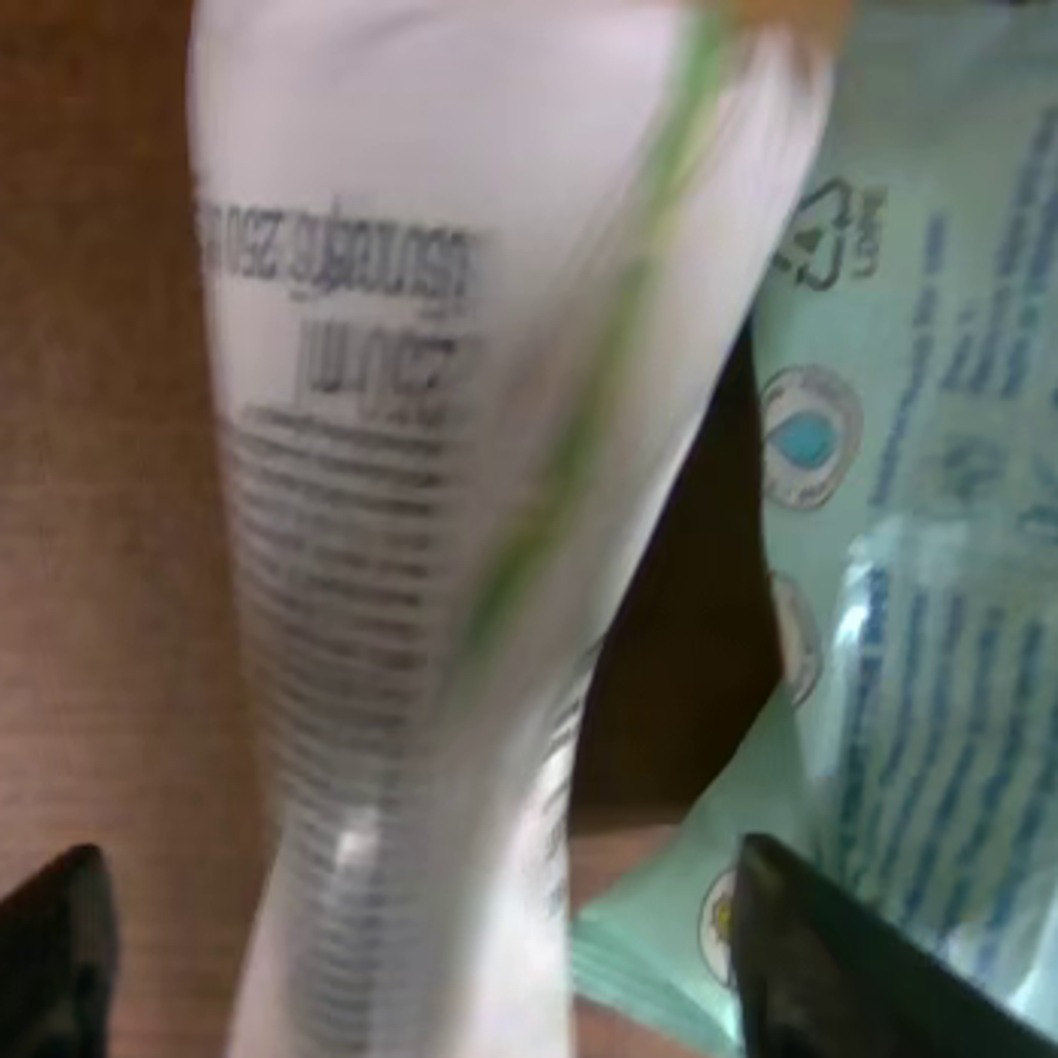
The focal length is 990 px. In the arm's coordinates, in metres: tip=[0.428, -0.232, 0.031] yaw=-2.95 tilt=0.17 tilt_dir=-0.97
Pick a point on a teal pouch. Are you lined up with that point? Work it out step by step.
Teal pouch: pixel (977, 786)
Spot straight below the gripper: (428, 840)
Gap right in the picture ≈ 0.058 m
Gap up in the picture ≈ 0.005 m
Picture right, in the arm's axes = (cos(yaw), sin(yaw)) = (cos(-2.95), sin(-2.95)) = (-0.982, -0.190)
Picture up, in the arm's axes = (-sin(yaw), cos(yaw)) = (0.190, -0.982)
Move = gap right * picture right + gap up * picture up = 0.058 * (-0.982, -0.190) + 0.005 * (0.190, -0.982) = (-0.056, -0.016) m
Goal = tip + move = (0.428, -0.232) + (-0.056, -0.016) = (0.372, -0.248) m
Distance to move = sqrt((-0.056)^2 + (-0.016)^2) = 0.058 m
Lined up (within 0.02 m)? 0.058 >= 0.02, so no
